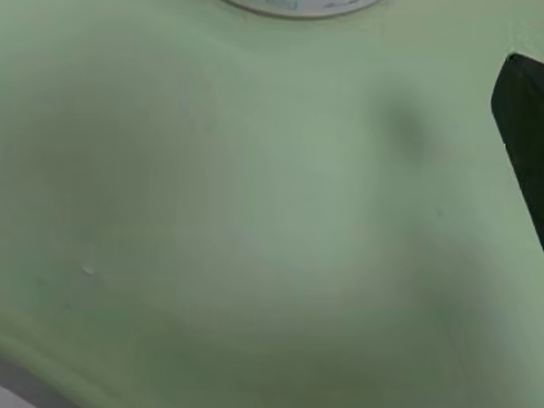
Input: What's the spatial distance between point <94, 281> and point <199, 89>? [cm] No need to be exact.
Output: Approx. 5 centimeters
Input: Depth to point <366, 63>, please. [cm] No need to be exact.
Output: Approx. 18 centimeters
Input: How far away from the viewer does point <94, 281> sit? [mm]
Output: Approx. 153 millimeters
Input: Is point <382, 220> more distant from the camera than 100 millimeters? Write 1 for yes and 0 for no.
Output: 1
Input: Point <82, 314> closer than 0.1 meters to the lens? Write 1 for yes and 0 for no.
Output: 0
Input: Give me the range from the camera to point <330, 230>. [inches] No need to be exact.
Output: Approx. 6 inches
